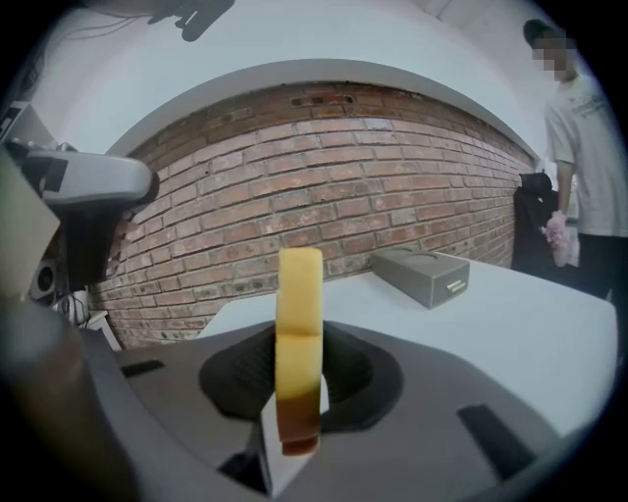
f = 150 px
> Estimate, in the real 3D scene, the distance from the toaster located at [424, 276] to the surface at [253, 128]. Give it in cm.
Best guess: 60.0 cm.
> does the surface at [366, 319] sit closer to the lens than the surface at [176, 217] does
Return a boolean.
true
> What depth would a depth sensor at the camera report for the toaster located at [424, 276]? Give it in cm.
The toaster located at [424, 276] sits about 22.7 cm away.
